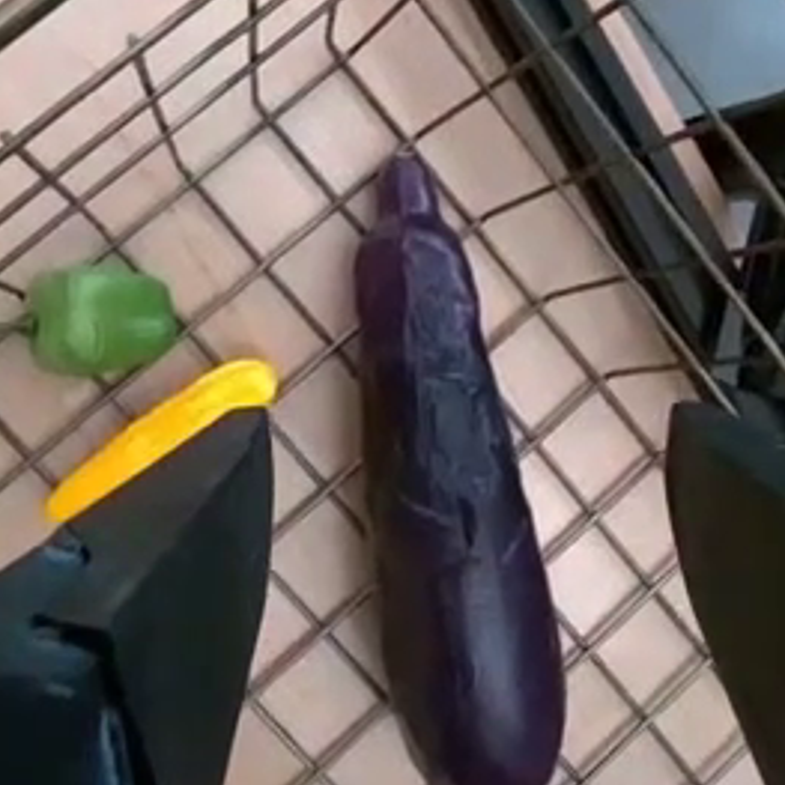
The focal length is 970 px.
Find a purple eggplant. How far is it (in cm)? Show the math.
Pixel: (455, 538)
Endpoints: (367, 496), (521, 475)
Size in the image = √((521 - 367)² + (496 - 475)²) = 155 px
True size ≈ 3.8 cm
Distance = focal length × true size / size in the image = 970 × 3.8 / 155 = 23.8 cm
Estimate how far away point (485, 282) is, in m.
0.266
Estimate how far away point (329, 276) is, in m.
0.259
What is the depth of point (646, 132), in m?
0.254
